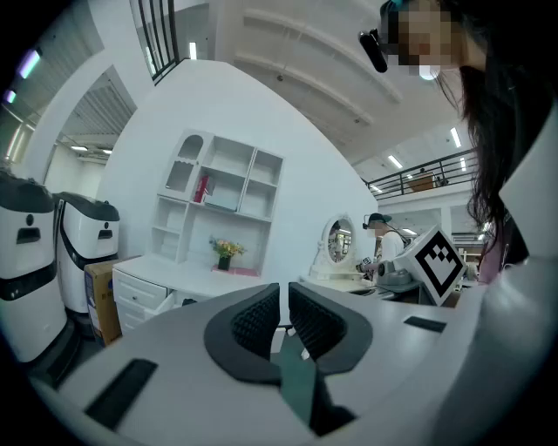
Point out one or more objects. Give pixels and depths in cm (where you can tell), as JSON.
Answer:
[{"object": "flowers", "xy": [226, 253], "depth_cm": 97.2}, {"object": "oval mirror", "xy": [339, 247]}]

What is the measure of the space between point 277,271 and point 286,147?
1434 mm

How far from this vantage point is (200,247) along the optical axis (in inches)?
43.23

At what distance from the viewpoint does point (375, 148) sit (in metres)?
4.106

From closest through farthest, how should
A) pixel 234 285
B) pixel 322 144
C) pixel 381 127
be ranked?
1. pixel 234 285
2. pixel 322 144
3. pixel 381 127

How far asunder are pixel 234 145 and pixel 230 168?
23.1cm

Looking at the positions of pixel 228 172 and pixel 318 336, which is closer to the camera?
pixel 318 336

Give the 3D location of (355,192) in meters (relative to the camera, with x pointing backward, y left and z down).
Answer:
(-1.857, -1.146, -0.433)

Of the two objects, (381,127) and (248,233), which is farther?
(381,127)

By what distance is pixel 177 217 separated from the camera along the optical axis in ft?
3.448

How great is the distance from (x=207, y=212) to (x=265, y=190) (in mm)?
596

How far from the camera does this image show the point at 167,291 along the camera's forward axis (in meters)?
0.529

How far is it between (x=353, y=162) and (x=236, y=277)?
6.048m

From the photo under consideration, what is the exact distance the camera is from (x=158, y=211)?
2.748ft

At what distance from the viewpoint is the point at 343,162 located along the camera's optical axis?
1820mm

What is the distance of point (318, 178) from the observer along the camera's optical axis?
5.267ft

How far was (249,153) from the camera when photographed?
1203 millimetres

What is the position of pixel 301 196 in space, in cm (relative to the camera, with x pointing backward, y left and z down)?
(-149.2, -23.3, -28.3)
